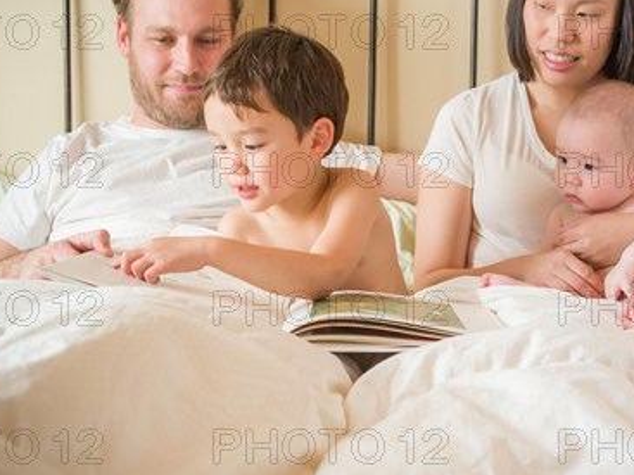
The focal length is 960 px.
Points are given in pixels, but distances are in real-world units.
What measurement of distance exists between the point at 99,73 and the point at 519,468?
167 cm

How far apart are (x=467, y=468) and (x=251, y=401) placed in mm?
199

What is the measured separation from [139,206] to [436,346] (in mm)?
906

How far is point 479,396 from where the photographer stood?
84 centimetres

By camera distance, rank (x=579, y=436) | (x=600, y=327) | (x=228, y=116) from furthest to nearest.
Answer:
(x=228, y=116)
(x=600, y=327)
(x=579, y=436)

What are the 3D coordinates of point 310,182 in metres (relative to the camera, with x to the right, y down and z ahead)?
(-0.01, -0.09, 1.48)

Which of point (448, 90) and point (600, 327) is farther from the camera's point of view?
point (448, 90)

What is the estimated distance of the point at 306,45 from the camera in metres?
1.46

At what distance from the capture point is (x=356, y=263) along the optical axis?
4.64 feet

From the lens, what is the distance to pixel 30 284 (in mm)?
1127

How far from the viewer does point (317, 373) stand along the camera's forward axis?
934 millimetres

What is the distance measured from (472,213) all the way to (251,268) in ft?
1.62

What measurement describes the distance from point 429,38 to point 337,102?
70 cm

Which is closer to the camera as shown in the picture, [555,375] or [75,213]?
[555,375]

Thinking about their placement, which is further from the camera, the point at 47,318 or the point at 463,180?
the point at 463,180

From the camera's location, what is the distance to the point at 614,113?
55.2 inches

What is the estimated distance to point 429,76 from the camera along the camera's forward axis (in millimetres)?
2133

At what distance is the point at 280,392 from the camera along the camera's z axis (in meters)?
0.85

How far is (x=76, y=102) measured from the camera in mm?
2194

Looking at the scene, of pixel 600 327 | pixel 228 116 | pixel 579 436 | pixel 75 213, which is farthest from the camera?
pixel 75 213

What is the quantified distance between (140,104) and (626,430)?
53.4 inches

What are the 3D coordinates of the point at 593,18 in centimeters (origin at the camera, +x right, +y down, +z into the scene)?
(44, -35, 150)

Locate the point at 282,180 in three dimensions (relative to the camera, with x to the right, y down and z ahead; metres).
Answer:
(-0.05, -0.09, 1.43)
